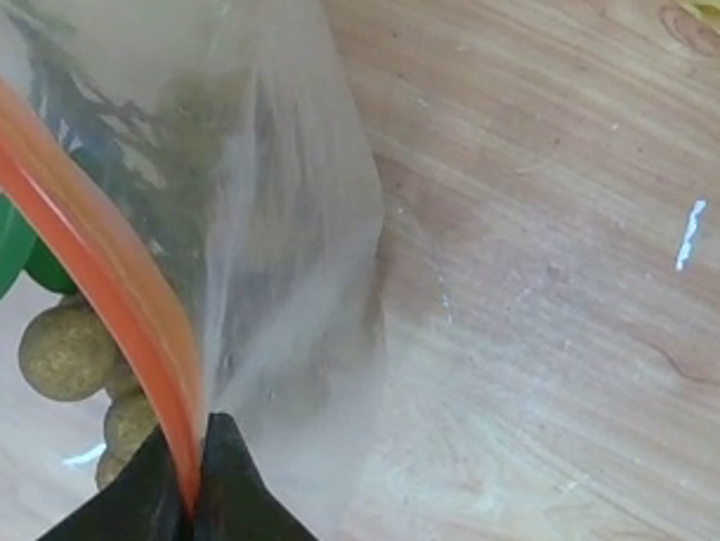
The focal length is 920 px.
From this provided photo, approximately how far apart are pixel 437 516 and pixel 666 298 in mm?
122

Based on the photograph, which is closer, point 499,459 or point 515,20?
point 515,20

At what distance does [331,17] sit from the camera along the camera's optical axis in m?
0.35

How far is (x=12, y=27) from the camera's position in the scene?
0.36 metres

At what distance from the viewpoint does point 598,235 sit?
354 millimetres

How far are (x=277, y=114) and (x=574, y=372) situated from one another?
0.15m

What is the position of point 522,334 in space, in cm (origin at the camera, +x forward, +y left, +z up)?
(36.2, -6.1, -2.5)

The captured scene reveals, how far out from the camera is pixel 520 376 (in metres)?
0.36

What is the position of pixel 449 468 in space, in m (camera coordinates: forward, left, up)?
(0.373, -0.035, -0.080)

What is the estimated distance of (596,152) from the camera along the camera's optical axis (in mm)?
350

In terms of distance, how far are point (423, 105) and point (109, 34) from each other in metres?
0.12

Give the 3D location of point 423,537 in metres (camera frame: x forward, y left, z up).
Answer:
(0.378, -0.026, -0.109)

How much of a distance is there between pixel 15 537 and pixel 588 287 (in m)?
0.27

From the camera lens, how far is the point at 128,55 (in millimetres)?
351

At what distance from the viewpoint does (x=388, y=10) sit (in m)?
0.35

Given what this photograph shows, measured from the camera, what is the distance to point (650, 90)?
34.5cm

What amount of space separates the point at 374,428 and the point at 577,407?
0.258 feet

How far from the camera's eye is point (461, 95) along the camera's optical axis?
1.145ft

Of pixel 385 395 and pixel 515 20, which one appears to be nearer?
pixel 515 20

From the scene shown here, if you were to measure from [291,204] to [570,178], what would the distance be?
0.338ft
